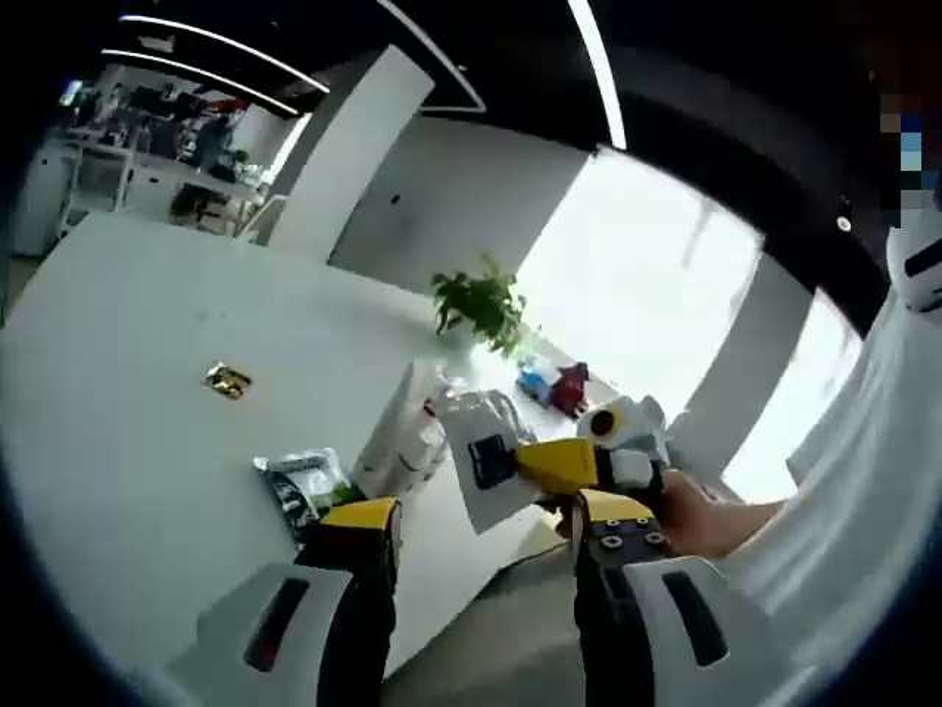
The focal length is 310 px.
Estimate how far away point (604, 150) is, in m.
2.330
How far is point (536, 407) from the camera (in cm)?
109.3
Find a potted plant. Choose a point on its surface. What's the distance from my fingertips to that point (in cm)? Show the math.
Where the fingertips would meet: pixel (471, 472), depth ≈ 12.4 cm
Potted plant: pixel (482, 302), depth ≈ 107.7 cm
Forward = object depth - fingertip depth = 107.7 - 12.4 = 95.3 cm
Right of the fingertips ≈ 1.8 cm
Down from the fingertips ≈ -22.3 cm
Straight-line distance = √(forward² + right² + down²) = √(95.3² + 1.8² + (-22.3)²) = 97.9 cm
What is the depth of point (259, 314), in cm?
52.5
